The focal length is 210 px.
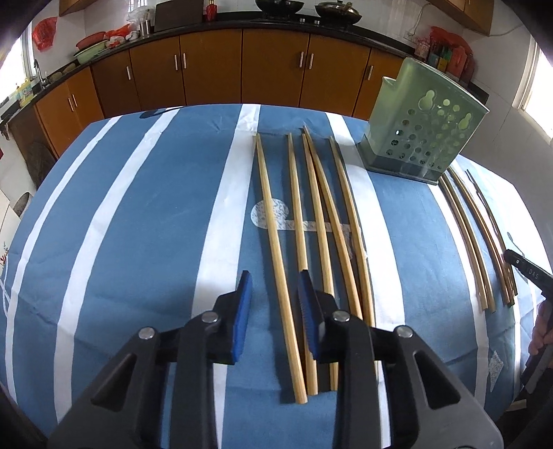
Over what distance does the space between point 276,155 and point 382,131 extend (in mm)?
123

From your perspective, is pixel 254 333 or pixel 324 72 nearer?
pixel 254 333

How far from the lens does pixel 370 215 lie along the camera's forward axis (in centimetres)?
19.2

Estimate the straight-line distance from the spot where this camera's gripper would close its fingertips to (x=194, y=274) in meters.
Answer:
0.061

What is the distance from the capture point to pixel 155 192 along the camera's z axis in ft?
0.605

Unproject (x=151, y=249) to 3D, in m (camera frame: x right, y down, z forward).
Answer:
(-0.101, 0.020, 0.150)

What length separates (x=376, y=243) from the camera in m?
0.174

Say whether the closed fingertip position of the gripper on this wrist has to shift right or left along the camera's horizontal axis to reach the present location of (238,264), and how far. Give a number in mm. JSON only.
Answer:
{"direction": "left", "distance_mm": 27}

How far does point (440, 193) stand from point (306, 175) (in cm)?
20.2

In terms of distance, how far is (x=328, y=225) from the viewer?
18.0 cm

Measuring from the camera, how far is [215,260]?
15.2cm

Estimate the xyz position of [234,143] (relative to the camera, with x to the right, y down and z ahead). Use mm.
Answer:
(-49, -98, 235)

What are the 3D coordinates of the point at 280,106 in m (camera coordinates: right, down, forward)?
(0.007, -0.189, 0.301)

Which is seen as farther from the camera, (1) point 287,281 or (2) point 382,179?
(2) point 382,179

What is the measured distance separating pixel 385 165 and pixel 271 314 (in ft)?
0.693

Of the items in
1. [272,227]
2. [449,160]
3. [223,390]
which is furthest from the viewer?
[449,160]

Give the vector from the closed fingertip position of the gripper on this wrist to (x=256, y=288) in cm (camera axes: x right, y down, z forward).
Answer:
(-1.3, 0.9, 1.2)

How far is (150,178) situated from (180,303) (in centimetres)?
14.0

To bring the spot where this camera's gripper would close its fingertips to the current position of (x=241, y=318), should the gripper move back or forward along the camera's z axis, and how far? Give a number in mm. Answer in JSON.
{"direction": "back", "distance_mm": 47}

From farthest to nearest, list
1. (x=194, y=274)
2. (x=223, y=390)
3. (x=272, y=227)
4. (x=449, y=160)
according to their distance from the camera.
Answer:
1. (x=449, y=160)
2. (x=272, y=227)
3. (x=194, y=274)
4. (x=223, y=390)

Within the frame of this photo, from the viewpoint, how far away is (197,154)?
21.9 cm

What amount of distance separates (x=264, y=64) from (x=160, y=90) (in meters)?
0.712

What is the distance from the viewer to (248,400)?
98 mm

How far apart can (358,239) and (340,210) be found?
0.120 ft

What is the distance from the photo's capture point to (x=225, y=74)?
1.035 m

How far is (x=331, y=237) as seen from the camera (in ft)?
0.570

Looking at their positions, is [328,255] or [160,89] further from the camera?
[160,89]
